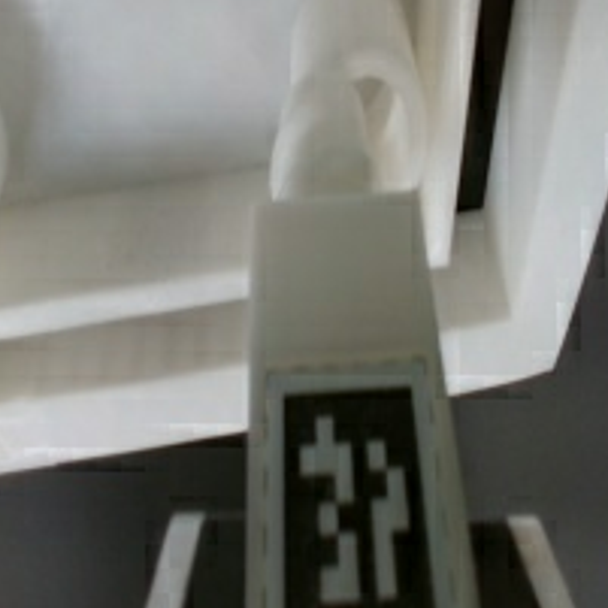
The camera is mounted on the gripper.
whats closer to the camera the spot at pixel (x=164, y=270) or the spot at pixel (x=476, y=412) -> The spot at pixel (x=164, y=270).
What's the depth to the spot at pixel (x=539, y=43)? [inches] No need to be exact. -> Roughly 5 inches.
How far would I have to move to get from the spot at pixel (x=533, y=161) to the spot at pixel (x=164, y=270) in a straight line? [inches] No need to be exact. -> Roughly 4 inches.
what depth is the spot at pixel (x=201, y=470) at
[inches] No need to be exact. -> Roughly 9 inches.
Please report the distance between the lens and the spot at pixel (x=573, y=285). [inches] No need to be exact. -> Roughly 6 inches.
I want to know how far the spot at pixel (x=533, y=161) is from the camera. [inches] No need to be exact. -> Roughly 5 inches.
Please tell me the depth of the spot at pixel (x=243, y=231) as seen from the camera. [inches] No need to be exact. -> Roughly 6 inches.
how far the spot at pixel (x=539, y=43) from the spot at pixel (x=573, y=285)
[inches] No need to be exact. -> Roughly 2 inches.
